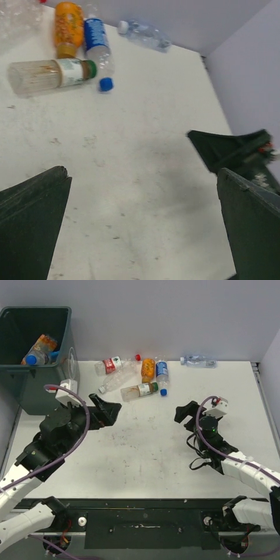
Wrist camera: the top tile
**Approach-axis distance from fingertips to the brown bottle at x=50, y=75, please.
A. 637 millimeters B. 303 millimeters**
B

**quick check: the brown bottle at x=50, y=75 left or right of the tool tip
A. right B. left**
B

